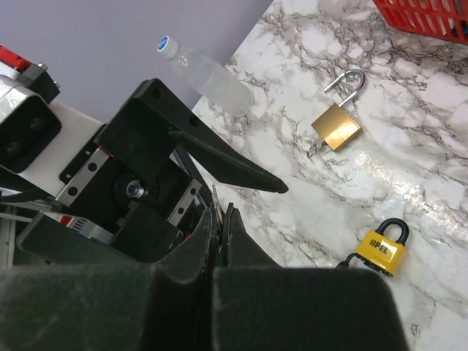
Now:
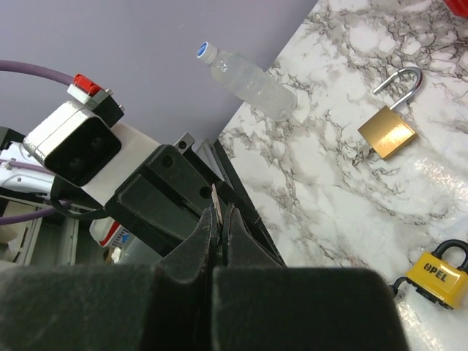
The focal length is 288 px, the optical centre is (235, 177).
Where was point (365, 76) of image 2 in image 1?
[317, 76]
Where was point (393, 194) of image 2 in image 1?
[342, 181]
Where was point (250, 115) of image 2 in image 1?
[208, 110]
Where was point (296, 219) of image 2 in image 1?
[257, 209]
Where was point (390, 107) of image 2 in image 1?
[338, 105]
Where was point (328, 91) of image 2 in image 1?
[283, 88]
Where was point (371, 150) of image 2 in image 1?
[323, 143]
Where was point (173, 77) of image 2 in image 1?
[129, 70]
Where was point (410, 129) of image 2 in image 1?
[356, 124]
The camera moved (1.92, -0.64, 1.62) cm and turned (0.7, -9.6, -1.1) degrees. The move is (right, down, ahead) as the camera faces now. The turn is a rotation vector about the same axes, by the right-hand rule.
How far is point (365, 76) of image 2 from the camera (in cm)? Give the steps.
In image 1: (317, 76)
Lens distortion: small
Without the rotation = (317, 76) rotated by (-0.7, 9.6, 1.1) degrees = (374, 76)
Disparity in x = 374 - 365 = 9 px, too small to triangulate
Estimated depth ≈ 45.9 cm
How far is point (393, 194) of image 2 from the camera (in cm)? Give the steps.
In image 1: (342, 181)
Lens distortion: small
Without the rotation = (342, 181) rotated by (-0.7, 9.6, 1.1) degrees = (401, 188)
Disparity in x = 401 - 393 = 8 px, too small to triangulate
Estimated depth ≈ 36.6 cm
